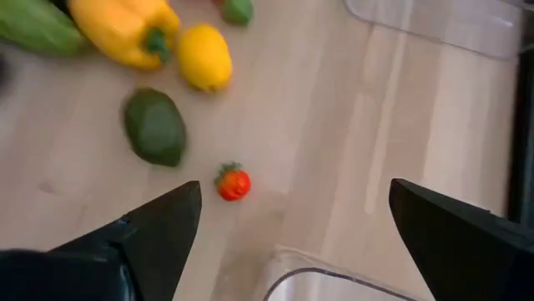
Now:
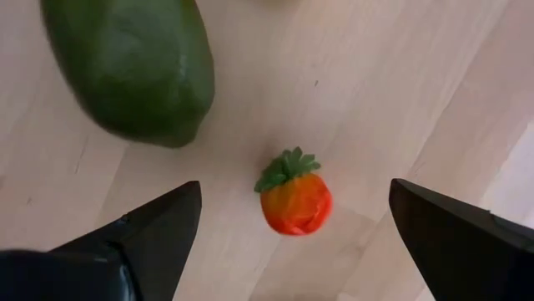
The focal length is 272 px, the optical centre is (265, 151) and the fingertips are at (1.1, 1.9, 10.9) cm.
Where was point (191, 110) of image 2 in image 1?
[178, 149]
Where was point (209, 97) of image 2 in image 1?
[183, 143]
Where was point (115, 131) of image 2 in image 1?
[148, 158]
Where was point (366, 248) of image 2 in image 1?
[285, 211]
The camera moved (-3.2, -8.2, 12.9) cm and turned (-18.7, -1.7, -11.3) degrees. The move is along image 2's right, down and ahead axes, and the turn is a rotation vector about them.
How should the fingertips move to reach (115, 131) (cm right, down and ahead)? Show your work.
Same point in image 1: (148, 158)
Lens distortion: small
Corrected for the turn = (148, 158) rotated by (18.7, 1.7, 11.3) degrees = (161, 44)
Disparity in y = 44 - 131 = -87 px
Pixels from centre = 44 - 151 = -107 px
Depth = (focal length × move down - pixels from centre × move ahead) / disparity = (272 × (-8.2) - (-107) × 12.9) / (-87) = (-2230.4 - (-1380.3)) / (-87) = -850.1 / (-87) = 9.8 cm
Right of the camera = (x - centre x) × depth / focal length = (115 - 265) × 9.8 / 272 = -5.4 cm
Down from the camera = (y - centre y) × depth / focal length = (131 - 151) × 9.8 / 272 = -0.7 cm
Offset = (right, down, depth) - fingertips = (-5.4, -0.7, 9.8) - (1.1, 1.9, 10.9) = (-6.5, -2.6, -1.1) cm
Between the fingers? no
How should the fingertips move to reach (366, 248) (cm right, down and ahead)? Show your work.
Same point in image 1: (285, 211)
Lens distortion: small
Corrected for the turn = (285, 211) rotated by (18.7, 1.7, 11.3) degrees = (289, 125)
Disparity in y = 125 - 248 = -123 px
Pixels from centre = 125 - 151 = -26 px
Depth = (focal length × move down - pixels from centre × move ahead) / disparity = (272 × (-8.2) - (-26) × 12.9) / (-123) = (-2230.4 - (-335.4)) / (-123) = -1895 / (-123) = 15.4 cm
Right of the camera = (x - centre x) × depth / focal length = (366 - 265) × 15.4 / 272 = 5.7 cm
Down from the camera = (y - centre y) × depth / focal length = (248 - 151) × 15.4 / 272 = 5.5 cm
Offset = (right, down, depth) - fingertips = (5.7, 5.5, 15.4) - (1.1, 1.9, 10.9) = (4.6, 3.6, 4.5) cm
Between the fingers? no
